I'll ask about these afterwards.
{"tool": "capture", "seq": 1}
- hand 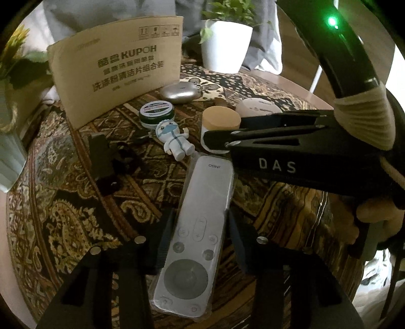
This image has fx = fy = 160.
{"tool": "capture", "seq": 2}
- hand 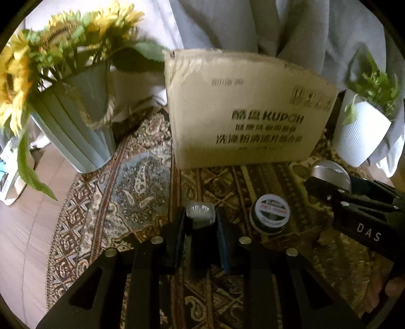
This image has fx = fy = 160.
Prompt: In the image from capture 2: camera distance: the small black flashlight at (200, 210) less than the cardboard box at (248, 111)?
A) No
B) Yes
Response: B) Yes

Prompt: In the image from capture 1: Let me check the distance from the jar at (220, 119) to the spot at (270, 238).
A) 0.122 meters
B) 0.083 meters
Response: A) 0.122 meters

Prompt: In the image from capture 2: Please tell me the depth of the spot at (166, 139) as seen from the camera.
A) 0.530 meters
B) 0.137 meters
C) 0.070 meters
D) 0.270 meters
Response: D) 0.270 meters

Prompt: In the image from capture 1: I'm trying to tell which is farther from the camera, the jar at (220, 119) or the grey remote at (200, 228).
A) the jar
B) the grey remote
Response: A) the jar

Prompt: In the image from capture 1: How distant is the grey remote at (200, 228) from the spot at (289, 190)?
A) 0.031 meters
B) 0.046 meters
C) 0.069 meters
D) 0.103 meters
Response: D) 0.103 meters

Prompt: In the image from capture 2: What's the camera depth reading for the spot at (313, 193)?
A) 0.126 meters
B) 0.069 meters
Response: A) 0.126 meters

